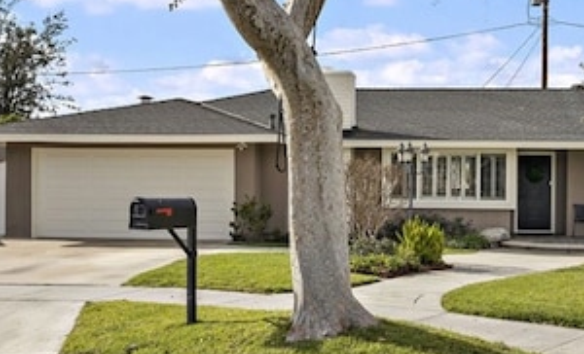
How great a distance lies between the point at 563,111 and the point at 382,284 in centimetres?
1130

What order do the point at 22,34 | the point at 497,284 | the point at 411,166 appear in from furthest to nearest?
1. the point at 22,34
2. the point at 411,166
3. the point at 497,284

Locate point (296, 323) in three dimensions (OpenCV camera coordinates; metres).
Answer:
(0.05, 1.24, 7.07)

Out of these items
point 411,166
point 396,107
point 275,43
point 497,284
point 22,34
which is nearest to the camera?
point 275,43

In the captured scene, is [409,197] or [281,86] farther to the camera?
[409,197]

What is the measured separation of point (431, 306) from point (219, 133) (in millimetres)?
9587

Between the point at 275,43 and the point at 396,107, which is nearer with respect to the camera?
the point at 275,43

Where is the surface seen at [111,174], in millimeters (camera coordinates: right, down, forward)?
(-4090, -80, 19543)

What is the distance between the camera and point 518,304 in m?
9.16

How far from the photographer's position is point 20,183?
19662mm

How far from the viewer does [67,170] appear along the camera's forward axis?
19.7 m

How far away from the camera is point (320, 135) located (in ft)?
23.1

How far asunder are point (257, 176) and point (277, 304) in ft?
31.1

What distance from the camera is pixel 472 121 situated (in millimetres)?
19815

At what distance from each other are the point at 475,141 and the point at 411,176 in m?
1.70

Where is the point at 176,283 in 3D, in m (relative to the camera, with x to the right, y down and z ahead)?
(-1.53, 1.42, 11.42)

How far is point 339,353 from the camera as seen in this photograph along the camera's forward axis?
6.49 metres

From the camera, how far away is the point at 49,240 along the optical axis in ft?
61.5

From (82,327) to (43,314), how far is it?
1338mm

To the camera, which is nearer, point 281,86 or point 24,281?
point 281,86

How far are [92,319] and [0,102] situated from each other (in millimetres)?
33882

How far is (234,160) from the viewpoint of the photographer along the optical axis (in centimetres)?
1884

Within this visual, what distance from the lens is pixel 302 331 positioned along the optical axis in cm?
697
